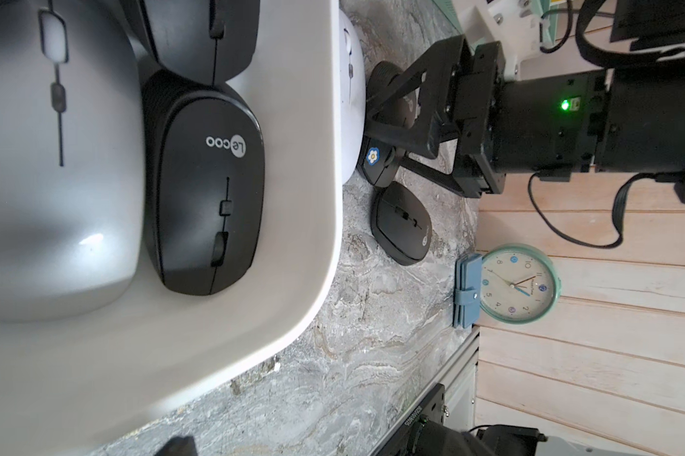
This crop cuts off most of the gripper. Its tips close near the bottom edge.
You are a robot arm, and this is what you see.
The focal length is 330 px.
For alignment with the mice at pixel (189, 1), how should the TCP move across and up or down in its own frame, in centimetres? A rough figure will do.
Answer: Shift 5cm left and 11cm up.
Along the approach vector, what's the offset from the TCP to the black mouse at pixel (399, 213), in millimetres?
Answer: Looks like 223mm.
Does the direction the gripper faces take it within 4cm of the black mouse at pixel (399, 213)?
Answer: Nope
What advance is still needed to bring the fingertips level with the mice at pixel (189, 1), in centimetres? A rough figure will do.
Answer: Roughly 8cm.
